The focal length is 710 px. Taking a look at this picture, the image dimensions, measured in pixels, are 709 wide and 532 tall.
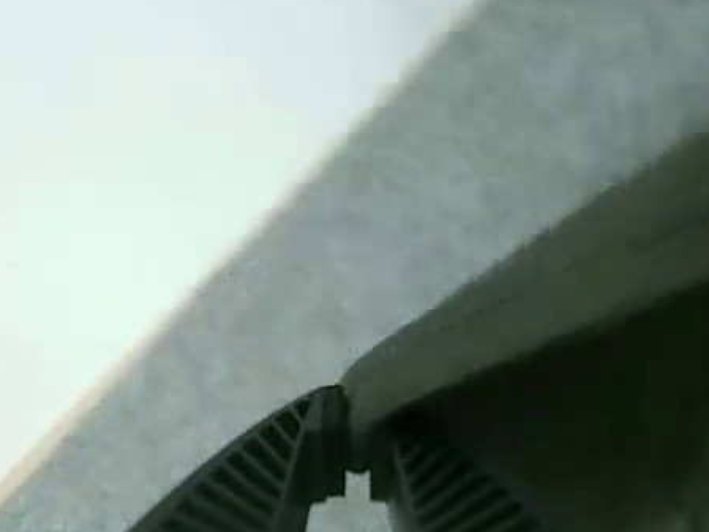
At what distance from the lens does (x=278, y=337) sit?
384 mm

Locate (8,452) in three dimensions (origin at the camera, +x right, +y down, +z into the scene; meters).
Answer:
(-0.233, 0.126, 0.495)

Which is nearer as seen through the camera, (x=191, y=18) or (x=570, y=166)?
(x=570, y=166)

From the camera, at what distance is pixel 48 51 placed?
35.0 cm

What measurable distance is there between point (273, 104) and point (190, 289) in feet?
0.410

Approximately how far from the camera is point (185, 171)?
0.410 metres

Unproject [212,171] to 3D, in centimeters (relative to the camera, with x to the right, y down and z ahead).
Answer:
(-8.1, -5.4, 41.4)

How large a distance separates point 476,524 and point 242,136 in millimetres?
341

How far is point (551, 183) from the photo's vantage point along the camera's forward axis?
1.026ft

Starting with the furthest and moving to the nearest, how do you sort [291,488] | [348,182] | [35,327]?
[35,327] > [348,182] > [291,488]

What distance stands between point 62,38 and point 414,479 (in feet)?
1.042

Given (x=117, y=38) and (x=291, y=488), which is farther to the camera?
(x=117, y=38)

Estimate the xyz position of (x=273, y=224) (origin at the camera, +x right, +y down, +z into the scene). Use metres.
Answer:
(-0.047, -0.024, 0.417)

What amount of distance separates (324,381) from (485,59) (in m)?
0.182

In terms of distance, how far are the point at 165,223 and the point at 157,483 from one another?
148 millimetres

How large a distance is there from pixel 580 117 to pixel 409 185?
9.1 centimetres

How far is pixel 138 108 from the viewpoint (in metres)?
0.380

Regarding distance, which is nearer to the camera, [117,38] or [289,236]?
[117,38]

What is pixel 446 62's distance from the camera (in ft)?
1.240

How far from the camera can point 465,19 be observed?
14.97 inches

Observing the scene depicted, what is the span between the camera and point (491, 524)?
0.301 feet

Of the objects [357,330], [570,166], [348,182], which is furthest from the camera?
[348,182]

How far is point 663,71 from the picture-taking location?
298 mm
